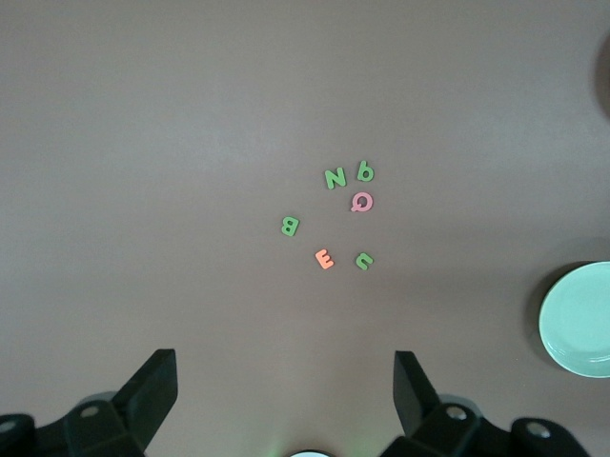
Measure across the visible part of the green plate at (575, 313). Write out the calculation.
Real size: about 17.2 cm
Opposite edges: (574, 270), (574, 372)
Size in pixels = 372 - 270 = 102 px
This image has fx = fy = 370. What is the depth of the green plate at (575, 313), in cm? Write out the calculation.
Distance from the camera = focal length * real size / size in pixels = 370 * 17.2 / 102 = 62.4 cm
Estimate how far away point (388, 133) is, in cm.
60.8
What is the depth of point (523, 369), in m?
0.65
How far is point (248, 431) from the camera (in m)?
0.71
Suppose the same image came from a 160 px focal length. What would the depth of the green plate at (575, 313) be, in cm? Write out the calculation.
Distance from the camera = focal length * real size / size in pixels = 160 * 17.2 / 102 = 27.0 cm
